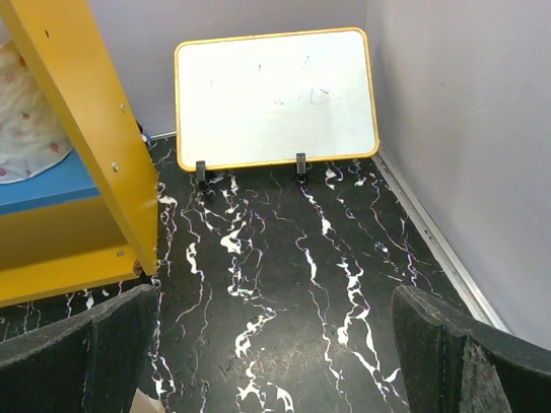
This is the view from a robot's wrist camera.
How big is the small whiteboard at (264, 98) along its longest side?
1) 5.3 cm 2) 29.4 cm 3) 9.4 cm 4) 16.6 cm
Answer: 2)
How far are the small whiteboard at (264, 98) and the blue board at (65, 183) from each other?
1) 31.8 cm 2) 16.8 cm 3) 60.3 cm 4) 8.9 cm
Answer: 1)
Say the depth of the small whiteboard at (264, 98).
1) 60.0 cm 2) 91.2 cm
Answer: 1)
